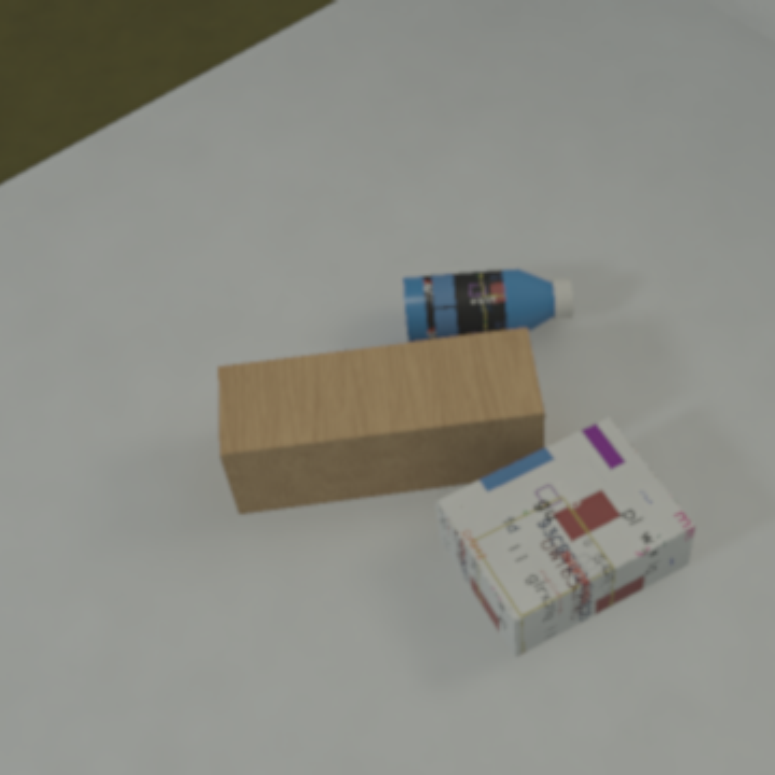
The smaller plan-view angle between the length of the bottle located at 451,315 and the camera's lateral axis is 2 deg.
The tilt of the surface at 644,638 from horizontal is 0 deg.
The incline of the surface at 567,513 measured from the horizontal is 0 deg.
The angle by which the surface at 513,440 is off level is 90 deg.
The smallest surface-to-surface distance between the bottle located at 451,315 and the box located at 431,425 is 4 cm.
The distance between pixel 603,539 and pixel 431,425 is 13 cm.
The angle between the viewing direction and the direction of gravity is 38 deg.
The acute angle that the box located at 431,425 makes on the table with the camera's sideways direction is 5 deg.
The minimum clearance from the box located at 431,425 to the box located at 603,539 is 1 cm.
